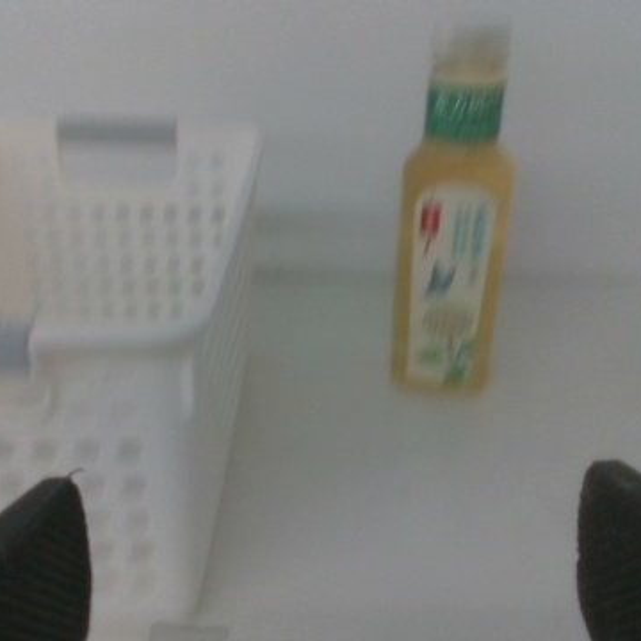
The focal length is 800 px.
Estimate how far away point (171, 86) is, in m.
0.58
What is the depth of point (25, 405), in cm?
27.5
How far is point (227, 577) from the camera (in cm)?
35.6
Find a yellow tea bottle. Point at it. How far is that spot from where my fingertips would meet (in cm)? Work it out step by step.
Where the fingertips would meet: pixel (342, 518), depth ≈ 11.9 cm
Yellow tea bottle: pixel (460, 168), depth ≈ 41.7 cm
Forward = object depth - fingertip depth = 41.7 - 11.9 = 29.8 cm
Right of the fingertips ≈ 7.0 cm
Down from the fingertips ≈ -11.0 cm
Total distance = √(forward² + right² + down²) = √(29.8² + 7.0² + (-11.0)²) = 32.5 cm
